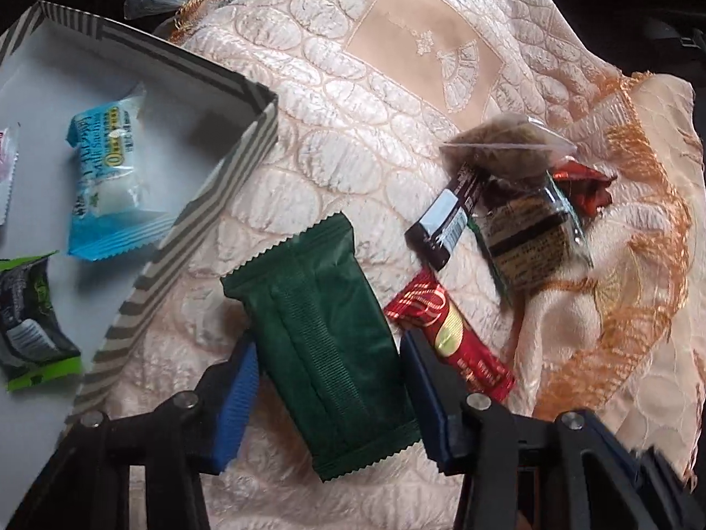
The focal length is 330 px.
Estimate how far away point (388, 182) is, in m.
0.166
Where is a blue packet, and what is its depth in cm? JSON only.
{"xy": [111, 180], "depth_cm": 10.9}
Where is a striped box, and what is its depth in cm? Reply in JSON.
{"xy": [206, 197], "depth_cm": 11.0}
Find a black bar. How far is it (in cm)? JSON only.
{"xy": [445, 218], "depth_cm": 16.7}
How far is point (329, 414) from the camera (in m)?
0.109
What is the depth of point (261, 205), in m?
0.144
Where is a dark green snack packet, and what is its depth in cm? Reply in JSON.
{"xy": [325, 343], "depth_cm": 11.1}
